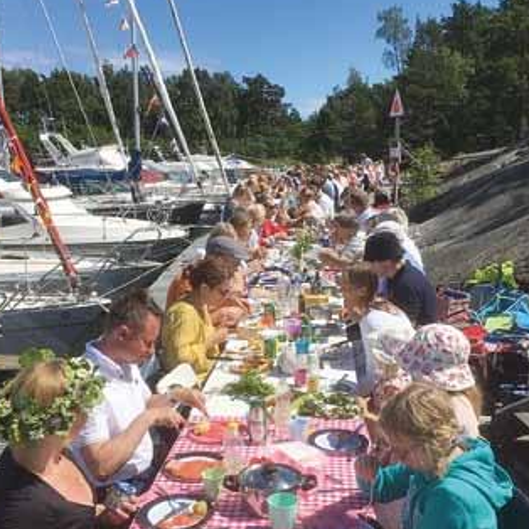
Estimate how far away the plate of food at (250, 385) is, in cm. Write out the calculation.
Edge pixels: (225, 389), (274, 389)
Physical size ≈ 27.0 cm
Size in the image = 274 − 225 = 49 px
Focal length ≈ 670 px
Distance = focal length × physical size / size in the image = 670 × 27.0 / 49 = 369.2 cm
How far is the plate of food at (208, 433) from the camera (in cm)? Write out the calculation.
Edge pixels: (189, 431), (225, 431)
Physical size ≈ 17.0 cm
Size in the image = 225 − 189 = 36 px
Distance = focal length × physical size / size in the image = 670 × 17.0 / 36 = 316.4 cm
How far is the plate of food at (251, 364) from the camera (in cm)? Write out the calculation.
Edge pixels: (233, 364), (271, 362)
Physical size ≈ 24.2 cm
Size in the image = √((271 − 233)² + (364 − 362)²) = 38 px
Distance = focal length × physical size / size in the image = 670 × 24.2 / 38 = 426.7 cm
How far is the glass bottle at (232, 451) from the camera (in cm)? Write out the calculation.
Edge pixels: (233, 421), (233, 474)
Physical size ≈ 21.9 cm
Size in the image = 474 − 421 = 53 px
Distance = focal length × physical size / size in the image = 670 × 21.9 / 53 = 276.8 cm
